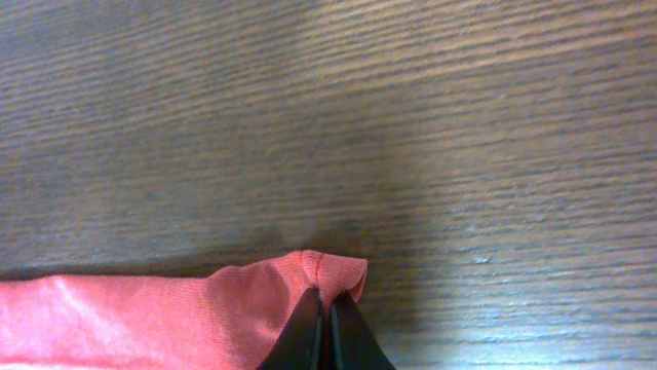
Is it more than 0.05 meters from the camera to the spot at pixel (x=186, y=153)?
yes

I'm checking: the spot at pixel (x=620, y=198) further than 0.2 meters from the camera?
no

what depth is the spot at pixel (x=650, y=254) at
In meters, please. Reply in plain English.
It's 0.086 meters away.

Find the real distance, not the image one, between the spot at pixel (x=650, y=254) and the spot at pixel (x=26, y=171). In meters, please. Reply in plain English.
I get 0.198 meters.

how far away is the spot at pixel (x=239, y=316) from the camera in this shot
In meters, please. Reply in plain English.
It's about 0.102 meters away.

From this vantage point, how far off is the spot at pixel (x=26, y=171)? In meters, please. Reply in plain English.
It's 0.121 meters away.

